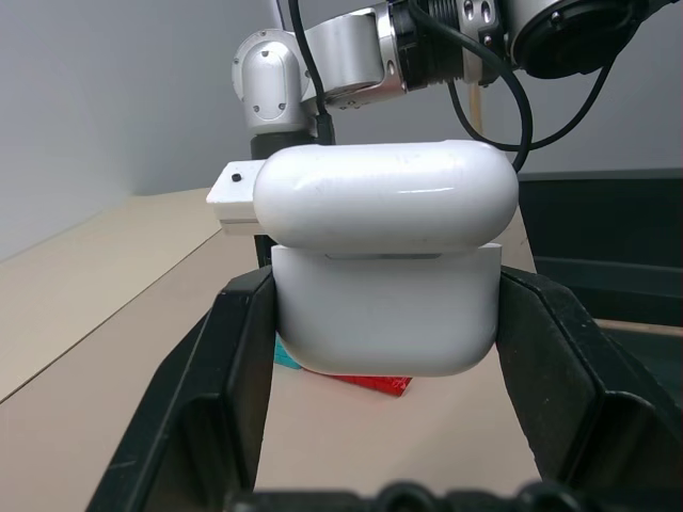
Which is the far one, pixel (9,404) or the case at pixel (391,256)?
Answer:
pixel (9,404)
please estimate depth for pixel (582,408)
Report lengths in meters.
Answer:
around 0.060 m
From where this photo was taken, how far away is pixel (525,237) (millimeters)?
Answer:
around 366 mm
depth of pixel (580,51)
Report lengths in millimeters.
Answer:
around 248 mm
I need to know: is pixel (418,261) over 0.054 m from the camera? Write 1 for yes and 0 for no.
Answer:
1
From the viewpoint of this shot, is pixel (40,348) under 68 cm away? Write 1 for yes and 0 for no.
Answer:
1
